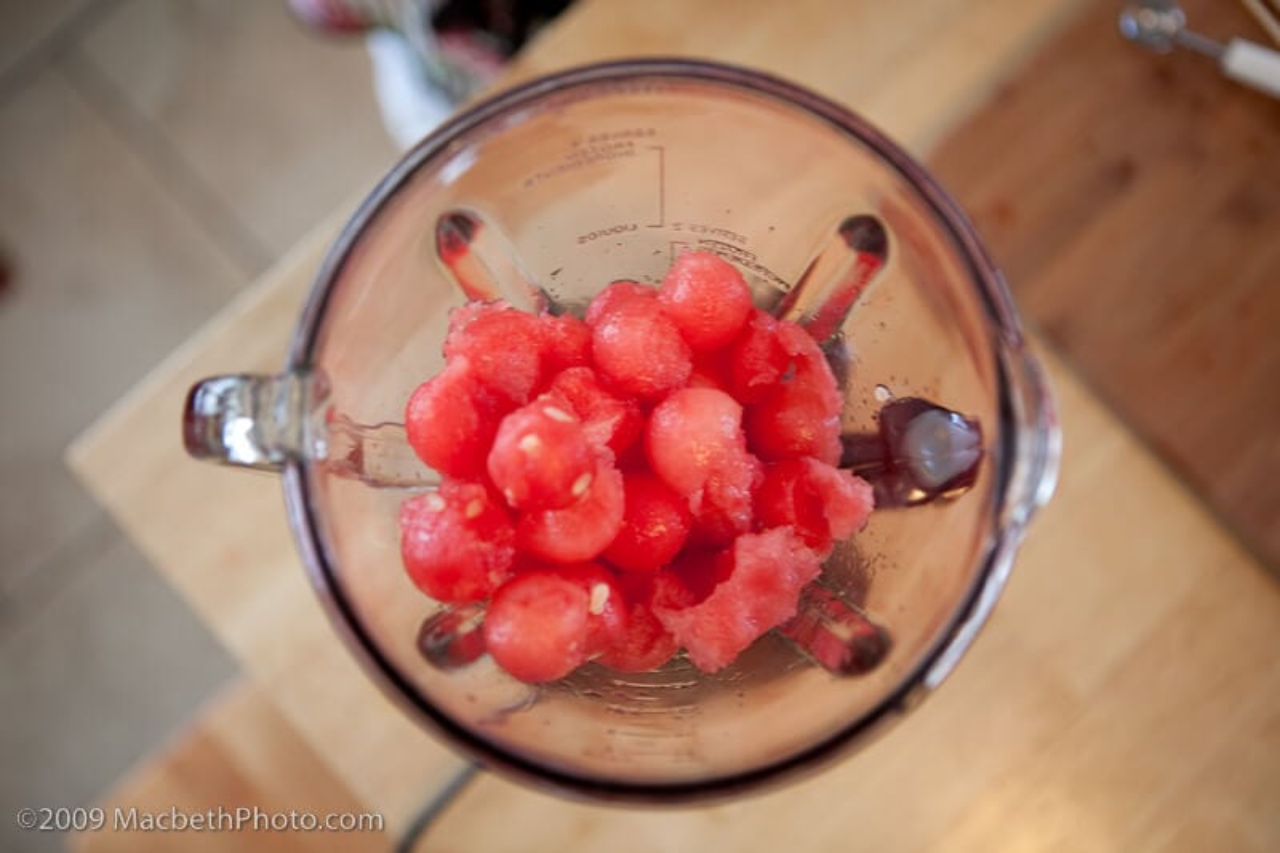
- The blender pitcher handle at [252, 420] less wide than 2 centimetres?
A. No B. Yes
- A
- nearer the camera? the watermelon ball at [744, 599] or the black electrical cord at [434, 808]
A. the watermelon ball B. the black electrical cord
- A
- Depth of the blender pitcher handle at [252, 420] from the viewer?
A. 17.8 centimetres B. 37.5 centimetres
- B
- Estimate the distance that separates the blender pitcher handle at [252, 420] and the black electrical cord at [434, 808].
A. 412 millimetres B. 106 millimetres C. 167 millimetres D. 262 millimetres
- C
